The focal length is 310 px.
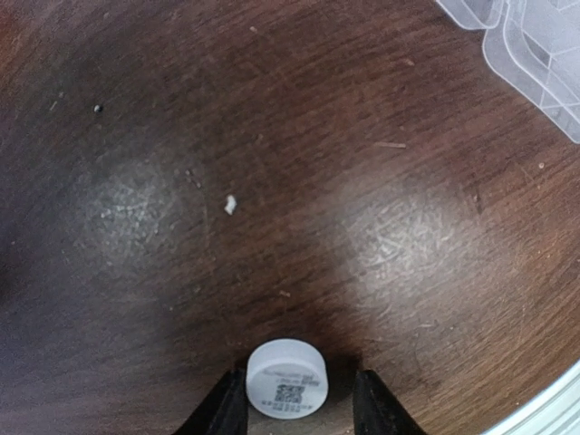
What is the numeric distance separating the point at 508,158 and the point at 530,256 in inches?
1.52

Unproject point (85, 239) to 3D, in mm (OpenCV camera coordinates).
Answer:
(-68, 4, 82)

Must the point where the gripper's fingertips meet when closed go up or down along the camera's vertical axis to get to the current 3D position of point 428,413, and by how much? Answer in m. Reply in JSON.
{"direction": "down", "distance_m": 0.025}

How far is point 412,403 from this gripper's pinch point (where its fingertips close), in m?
0.048

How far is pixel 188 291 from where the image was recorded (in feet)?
0.284

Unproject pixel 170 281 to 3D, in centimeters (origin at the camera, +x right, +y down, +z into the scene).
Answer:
(-3.8, 1.7, 8.6)

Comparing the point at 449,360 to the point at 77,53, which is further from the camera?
the point at 449,360

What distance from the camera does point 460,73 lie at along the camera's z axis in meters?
0.077

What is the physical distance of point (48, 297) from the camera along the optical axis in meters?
0.085

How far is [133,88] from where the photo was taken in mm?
74

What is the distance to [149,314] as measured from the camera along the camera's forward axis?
8.8 cm

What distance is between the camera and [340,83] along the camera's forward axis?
77 millimetres

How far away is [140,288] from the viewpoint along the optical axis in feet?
0.282

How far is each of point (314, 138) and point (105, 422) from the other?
0.474ft

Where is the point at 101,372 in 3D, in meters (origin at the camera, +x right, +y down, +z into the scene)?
(-0.076, 0.056, 0.092)

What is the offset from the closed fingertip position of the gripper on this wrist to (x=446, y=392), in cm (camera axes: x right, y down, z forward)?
(5.9, 1.4, 0.8)

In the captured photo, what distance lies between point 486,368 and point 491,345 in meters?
0.012

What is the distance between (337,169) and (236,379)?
0.223 ft

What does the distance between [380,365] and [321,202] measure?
0.060 meters

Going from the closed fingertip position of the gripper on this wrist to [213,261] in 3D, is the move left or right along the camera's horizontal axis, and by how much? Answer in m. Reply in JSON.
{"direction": "left", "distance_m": 0.026}

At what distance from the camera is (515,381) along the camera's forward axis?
10.4 cm

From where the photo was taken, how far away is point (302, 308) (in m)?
0.089

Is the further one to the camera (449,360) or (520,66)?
(449,360)

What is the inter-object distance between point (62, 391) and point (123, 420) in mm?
32
